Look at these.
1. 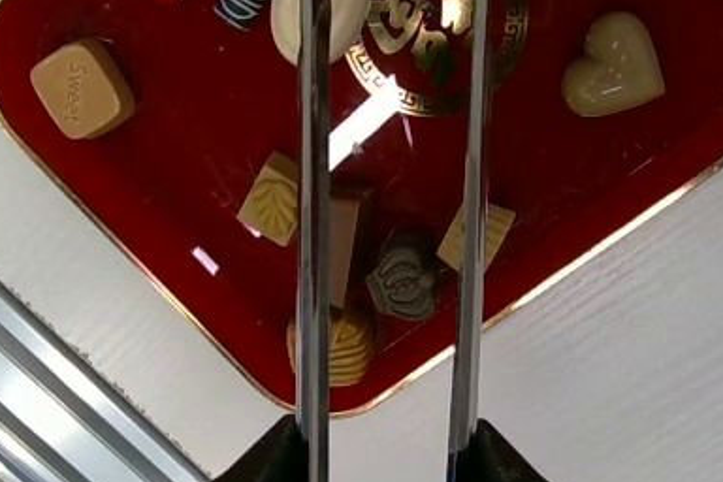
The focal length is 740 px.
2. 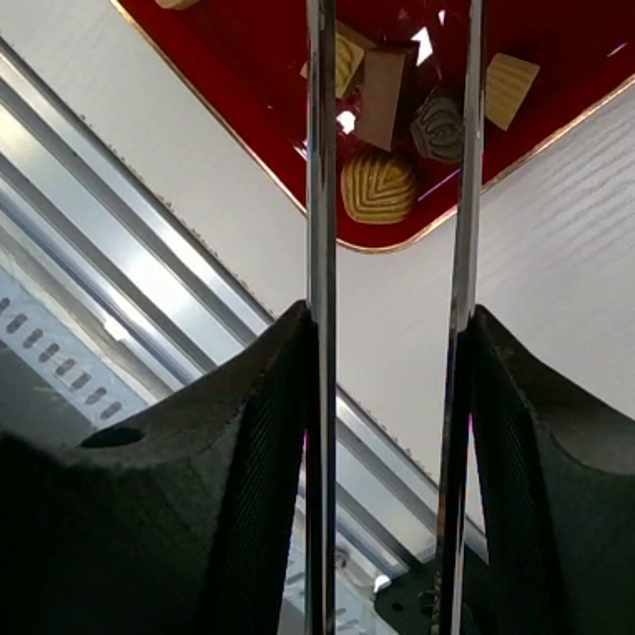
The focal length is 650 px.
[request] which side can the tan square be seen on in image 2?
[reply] Right
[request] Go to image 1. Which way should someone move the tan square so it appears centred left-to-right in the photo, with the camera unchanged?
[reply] Right
